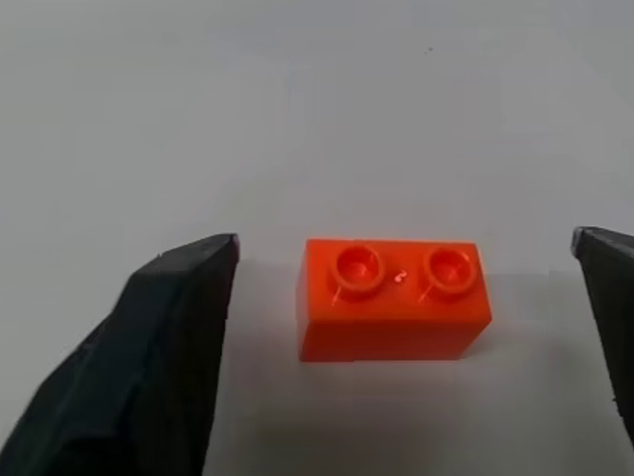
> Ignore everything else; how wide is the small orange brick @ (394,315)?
My estimate is 2.4 centimeters.
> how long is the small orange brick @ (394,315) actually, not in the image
Approximately 3.4 centimeters.
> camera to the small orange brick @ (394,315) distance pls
The depth is 10.5 centimeters.
